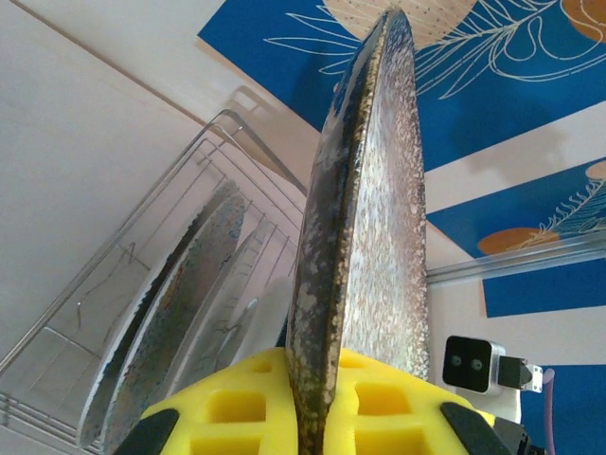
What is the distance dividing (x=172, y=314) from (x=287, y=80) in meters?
0.376

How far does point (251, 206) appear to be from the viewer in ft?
1.983

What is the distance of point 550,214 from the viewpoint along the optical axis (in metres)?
0.722

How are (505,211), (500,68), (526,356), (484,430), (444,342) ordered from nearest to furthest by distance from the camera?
(484,430)
(500,68)
(505,211)
(526,356)
(444,342)

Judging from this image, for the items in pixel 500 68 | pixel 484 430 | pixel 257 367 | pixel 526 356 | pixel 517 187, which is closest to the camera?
pixel 484 430

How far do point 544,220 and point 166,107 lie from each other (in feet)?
2.403

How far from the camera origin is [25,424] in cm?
34.7

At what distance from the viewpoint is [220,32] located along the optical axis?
0.460 metres

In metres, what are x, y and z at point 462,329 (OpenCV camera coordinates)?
(0.392, 0.252, 0.912)

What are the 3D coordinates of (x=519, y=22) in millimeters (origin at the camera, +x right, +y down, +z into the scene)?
(240, -227, 410)

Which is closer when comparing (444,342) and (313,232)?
(313,232)

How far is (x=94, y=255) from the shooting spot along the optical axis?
0.427 metres

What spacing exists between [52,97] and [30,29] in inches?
3.43

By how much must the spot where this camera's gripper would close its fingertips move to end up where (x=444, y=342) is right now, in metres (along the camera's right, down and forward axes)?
(0.353, 0.256, 0.838)

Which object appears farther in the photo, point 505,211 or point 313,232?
point 505,211

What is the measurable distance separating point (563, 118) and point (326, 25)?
35.9 centimetres

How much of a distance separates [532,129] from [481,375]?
411mm

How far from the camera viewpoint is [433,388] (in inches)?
2.69

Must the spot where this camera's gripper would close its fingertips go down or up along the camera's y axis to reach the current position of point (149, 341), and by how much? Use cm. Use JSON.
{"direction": "down", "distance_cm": 3.9}

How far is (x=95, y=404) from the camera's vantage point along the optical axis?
233 millimetres

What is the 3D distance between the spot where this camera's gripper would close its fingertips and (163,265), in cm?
17.1

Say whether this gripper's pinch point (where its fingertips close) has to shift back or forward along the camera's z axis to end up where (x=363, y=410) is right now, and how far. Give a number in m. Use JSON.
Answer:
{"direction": "back", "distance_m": 0.023}

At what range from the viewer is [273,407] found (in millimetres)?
64

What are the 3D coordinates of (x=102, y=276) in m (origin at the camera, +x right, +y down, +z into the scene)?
(-0.231, 0.057, 0.425)

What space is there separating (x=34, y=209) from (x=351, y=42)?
0.410 metres

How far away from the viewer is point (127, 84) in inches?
20.35

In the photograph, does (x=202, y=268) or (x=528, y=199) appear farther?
(x=528, y=199)
